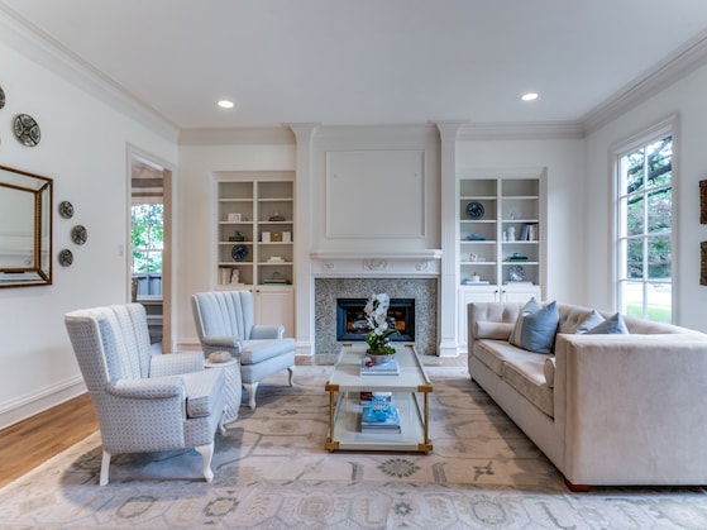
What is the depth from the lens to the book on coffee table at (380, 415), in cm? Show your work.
Edge pixels: (359, 420), (400, 420)
Actual span parallel to the image plane ≈ 27.8 cm
Span in the image = 400 − 359 = 41 px
Focal length ≈ 360 px
Depth = focal length × actual span / span in the image = 360 × 27.8 / 41 = 244.1 cm
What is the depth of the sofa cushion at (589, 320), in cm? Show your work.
Edge pixels: (575, 333), (601, 313)
Actual span parallel to the image plane ≈ 23.9 cm
Span in the image = √((601 − 575)² + (333 − 313)²) = 33 px
Depth = focal length × actual span / span in the image = 360 × 23.9 / 33 = 260.7 cm
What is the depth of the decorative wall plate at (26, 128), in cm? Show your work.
Edge pixels: (27, 113), (27, 146)
Actual span parallel to the image plane ≈ 25.1 cm
Span in the image = 146 − 113 = 33 px
Depth = focal length × actual span / span in the image = 360 × 25.1 / 33 = 273.8 cm
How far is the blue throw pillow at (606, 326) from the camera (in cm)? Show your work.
Edge pixels: (586, 332), (628, 332)
Actual span parallel to the image plane ≈ 25.9 cm
Span in the image = 628 − 586 = 42 px
Depth = focal length × actual span / span in the image = 360 × 25.9 / 42 = 222.0 cm
